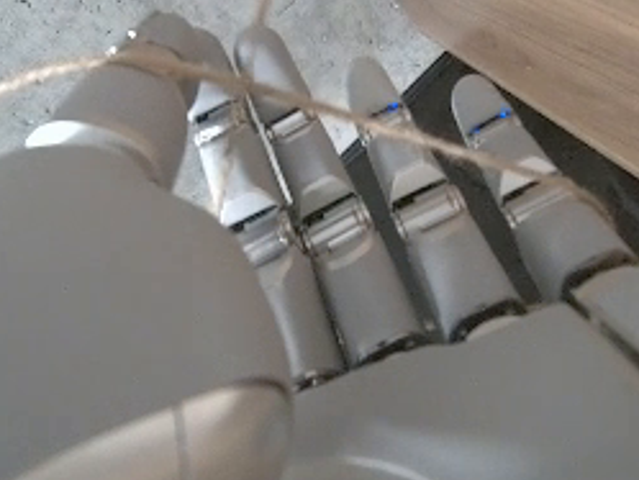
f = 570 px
How far is the point at 324,75 from me, looking through this camera?
1: 41.1 centimeters
2: 88.2 centimeters
=> 2
Of the point at 32,116 and the point at 555,216, which is a longer way from the camera?
1: the point at 32,116
2: the point at 555,216
=> 1
From where this photo was taken, how far away is the point at 386,47?
1: 42.3 centimeters
2: 88.8 centimeters
3: 186.4 centimeters
=> 2
the camera and the point at 309,14 more than 100 centimeters apart?
1: Yes
2: No
=> 2
Which of the point at 578,116 and the point at 260,229 is at the front, depth-wise?
1: the point at 578,116
2: the point at 260,229
=> 2
Between the point at 555,216 and the point at 32,116, what's the distance?
1: 82.6 centimeters
2: 168.9 centimeters
=> 1
What's the 3D distance the point at 324,75 to the point at 260,229?
1: 37.5 centimeters
2: 80.3 centimeters
=> 2
How much distance lies between the point at 309,14 and the point at 578,116, point to point?
1: 43.1 centimeters
2: 61.5 centimeters
=> 1
